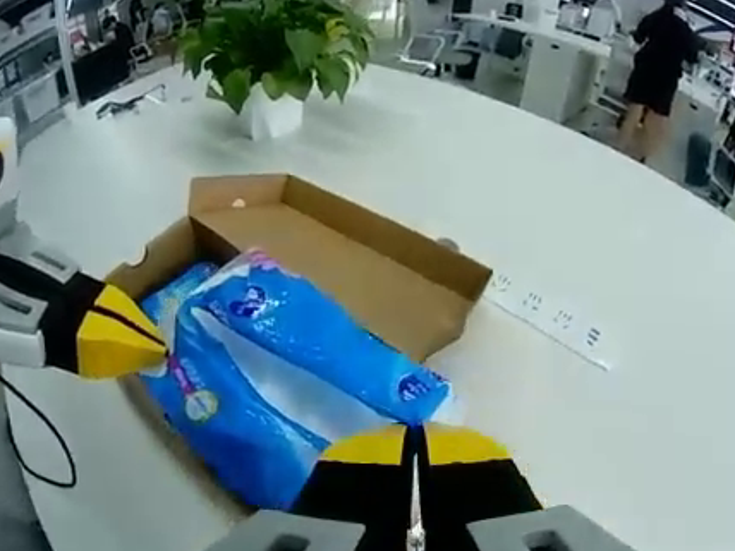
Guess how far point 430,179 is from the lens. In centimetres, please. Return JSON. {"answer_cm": 55.7}
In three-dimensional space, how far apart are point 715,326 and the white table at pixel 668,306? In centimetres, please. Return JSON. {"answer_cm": 9.5}
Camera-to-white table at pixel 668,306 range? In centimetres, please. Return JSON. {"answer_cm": 36.4}
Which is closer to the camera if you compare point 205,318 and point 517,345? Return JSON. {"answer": "point 205,318"}
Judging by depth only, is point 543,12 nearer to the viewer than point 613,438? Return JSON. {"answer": false}
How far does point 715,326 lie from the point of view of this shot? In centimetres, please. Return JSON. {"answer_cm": 33.1}
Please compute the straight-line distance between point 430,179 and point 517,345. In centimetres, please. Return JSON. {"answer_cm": 31.5}
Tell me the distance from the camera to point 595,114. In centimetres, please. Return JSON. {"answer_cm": 238.2}
